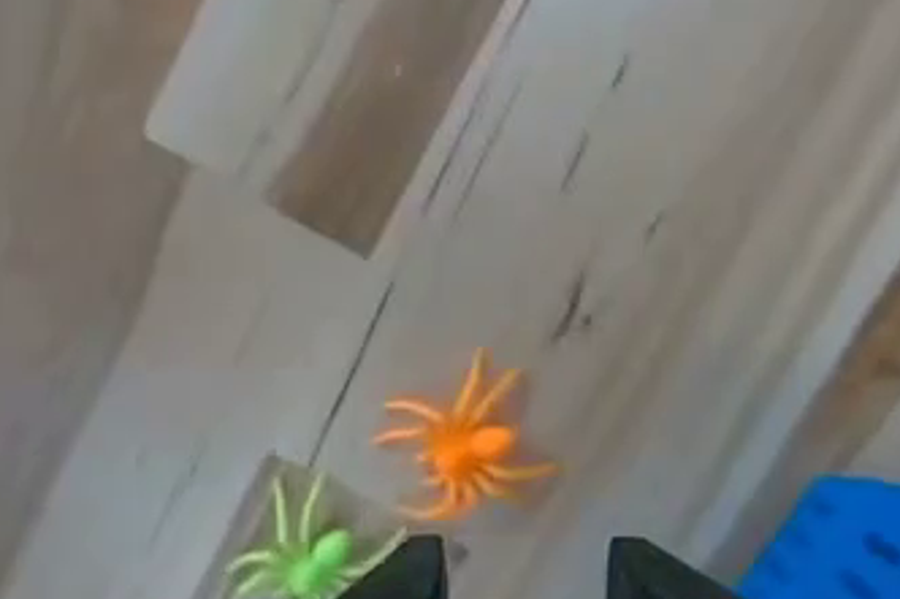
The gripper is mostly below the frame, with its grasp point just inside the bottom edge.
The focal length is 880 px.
In the photo, the light green spider at 294,565 is found to the left of the gripper.
The along-axis distance from the fingertips to the light green spider at 294,565 works out to 54 mm.
The remaining forward travel before the fingers are even with the orange spider at 456,443 is 58 mm.
Aligning the TCP with the orange spider at 456,443 requires a shift to the left.
